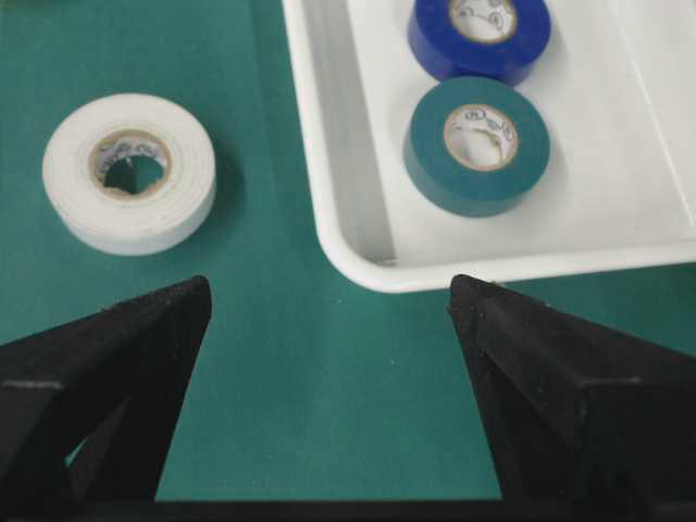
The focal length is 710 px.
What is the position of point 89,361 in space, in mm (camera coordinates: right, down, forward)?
(-35, 12, 98)

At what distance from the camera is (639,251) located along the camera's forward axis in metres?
0.31

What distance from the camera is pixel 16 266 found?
317mm

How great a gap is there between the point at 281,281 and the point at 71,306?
0.09 m

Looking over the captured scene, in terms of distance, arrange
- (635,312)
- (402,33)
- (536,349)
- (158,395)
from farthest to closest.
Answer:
(402,33), (635,312), (158,395), (536,349)

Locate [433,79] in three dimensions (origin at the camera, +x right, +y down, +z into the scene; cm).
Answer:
(4.9, -10.4, 38.2)

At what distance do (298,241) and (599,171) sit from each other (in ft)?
0.54

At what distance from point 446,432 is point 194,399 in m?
0.11

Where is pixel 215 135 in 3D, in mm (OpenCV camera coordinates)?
(-64, -69, 355)

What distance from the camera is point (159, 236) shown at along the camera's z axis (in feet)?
1.01

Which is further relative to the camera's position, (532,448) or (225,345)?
(225,345)

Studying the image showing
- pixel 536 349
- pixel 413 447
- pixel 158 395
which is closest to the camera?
pixel 536 349

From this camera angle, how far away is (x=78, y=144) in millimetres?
317

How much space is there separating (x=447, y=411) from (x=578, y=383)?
0.23 m

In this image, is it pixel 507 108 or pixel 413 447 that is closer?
pixel 413 447

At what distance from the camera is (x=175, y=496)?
289mm

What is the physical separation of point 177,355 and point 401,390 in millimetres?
195

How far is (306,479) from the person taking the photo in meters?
0.30

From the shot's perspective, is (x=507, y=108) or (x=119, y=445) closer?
(x=119, y=445)

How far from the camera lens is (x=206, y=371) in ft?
1.02

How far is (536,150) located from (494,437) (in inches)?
9.83

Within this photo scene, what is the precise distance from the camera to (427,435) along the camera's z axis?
31.1 centimetres

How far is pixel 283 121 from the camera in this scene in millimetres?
363
